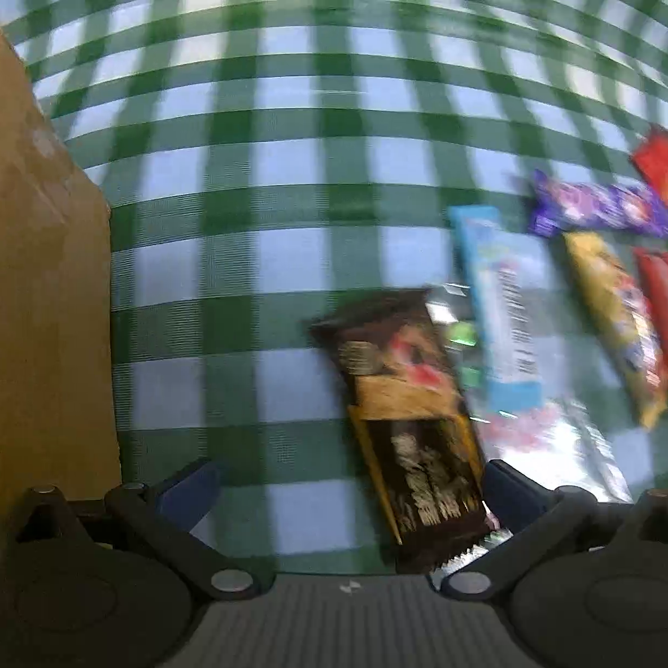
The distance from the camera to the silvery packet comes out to 16.7 cm.
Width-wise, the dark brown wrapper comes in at 4.6 cm.
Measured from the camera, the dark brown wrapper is 15.4 cm away.
